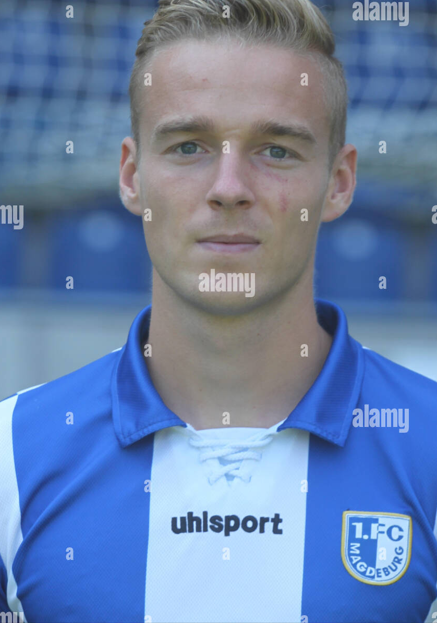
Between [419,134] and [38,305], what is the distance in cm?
195

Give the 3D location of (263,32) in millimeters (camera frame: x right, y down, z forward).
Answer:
(75, -466, 1353)

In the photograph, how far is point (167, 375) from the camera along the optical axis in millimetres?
1422

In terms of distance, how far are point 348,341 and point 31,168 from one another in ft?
9.24

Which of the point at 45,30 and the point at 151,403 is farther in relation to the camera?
the point at 45,30

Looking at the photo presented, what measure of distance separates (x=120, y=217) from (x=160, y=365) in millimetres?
2525

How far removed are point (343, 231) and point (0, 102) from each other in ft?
5.83

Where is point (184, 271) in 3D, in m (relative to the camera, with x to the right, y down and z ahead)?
(-0.06, -0.07, 1.33)

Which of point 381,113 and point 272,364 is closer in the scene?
point 272,364

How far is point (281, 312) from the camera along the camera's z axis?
1387 mm

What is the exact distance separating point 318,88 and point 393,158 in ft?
8.16

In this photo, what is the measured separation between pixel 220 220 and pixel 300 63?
31 cm

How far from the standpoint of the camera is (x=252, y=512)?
1.31 metres

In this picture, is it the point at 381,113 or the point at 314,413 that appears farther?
the point at 381,113

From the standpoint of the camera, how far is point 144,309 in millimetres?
1556

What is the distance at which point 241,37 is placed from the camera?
1.34 metres

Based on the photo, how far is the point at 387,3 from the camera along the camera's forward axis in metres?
4.02

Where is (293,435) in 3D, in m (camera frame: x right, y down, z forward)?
(0.13, 0.21, 1.36)

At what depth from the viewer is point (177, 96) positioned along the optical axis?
1.33 meters

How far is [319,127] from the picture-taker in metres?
1.37

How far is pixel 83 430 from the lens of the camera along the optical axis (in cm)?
137
